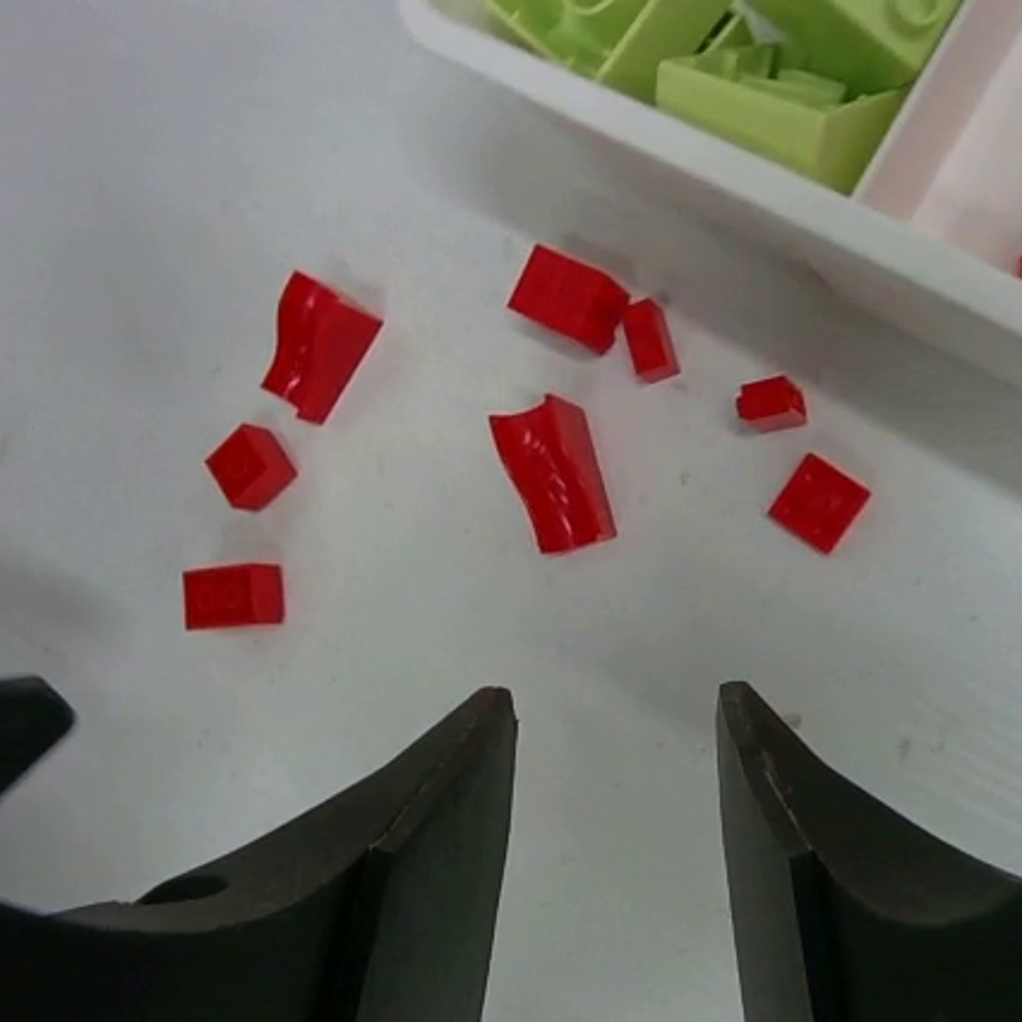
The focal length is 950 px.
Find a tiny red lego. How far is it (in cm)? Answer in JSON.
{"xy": [821, 502], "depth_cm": 20.0}
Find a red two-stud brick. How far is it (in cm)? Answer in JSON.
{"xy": [250, 466], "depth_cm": 24.0}
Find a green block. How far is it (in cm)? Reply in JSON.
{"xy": [752, 97], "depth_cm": 15.4}
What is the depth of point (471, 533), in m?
0.23
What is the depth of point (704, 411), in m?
0.21
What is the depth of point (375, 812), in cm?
9.4
